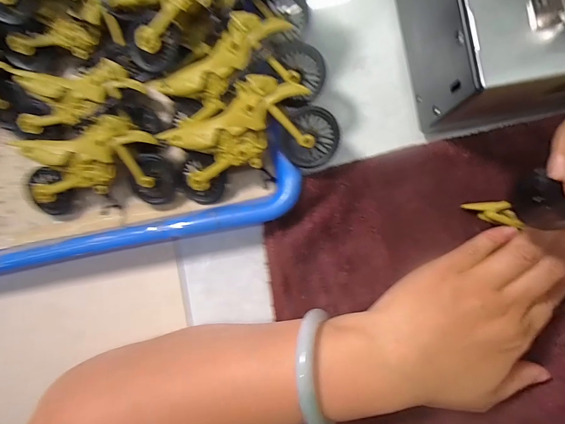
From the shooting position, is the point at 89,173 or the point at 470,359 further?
the point at 89,173

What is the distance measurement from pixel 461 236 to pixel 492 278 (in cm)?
4.1

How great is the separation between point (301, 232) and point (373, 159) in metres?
0.07

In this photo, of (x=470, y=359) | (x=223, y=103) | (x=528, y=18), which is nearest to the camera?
(x=528, y=18)

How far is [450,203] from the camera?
0.24 metres

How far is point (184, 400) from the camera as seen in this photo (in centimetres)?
18.2

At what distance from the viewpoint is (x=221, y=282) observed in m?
0.25

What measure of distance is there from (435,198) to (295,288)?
0.11 m

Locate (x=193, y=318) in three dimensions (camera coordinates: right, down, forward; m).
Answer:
(-0.070, 0.083, 0.254)

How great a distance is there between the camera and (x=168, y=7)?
0.675 ft

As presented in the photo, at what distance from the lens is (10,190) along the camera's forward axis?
25.3 cm

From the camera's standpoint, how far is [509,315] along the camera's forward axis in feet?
0.65

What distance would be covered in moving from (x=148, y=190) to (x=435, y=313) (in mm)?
206

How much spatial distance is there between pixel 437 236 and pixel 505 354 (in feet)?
0.25

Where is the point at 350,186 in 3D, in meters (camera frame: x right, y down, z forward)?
(0.045, -0.017, 0.234)

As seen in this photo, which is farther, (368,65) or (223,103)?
(368,65)

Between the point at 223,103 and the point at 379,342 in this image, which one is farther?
the point at 223,103

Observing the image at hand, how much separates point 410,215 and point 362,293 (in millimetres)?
63

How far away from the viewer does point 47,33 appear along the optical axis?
232mm

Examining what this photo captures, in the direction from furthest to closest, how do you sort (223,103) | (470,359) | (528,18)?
1. (223,103)
2. (470,359)
3. (528,18)

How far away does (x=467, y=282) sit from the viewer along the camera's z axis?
20.6 centimetres

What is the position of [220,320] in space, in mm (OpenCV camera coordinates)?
(-47, 81, 246)

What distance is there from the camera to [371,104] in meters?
0.25
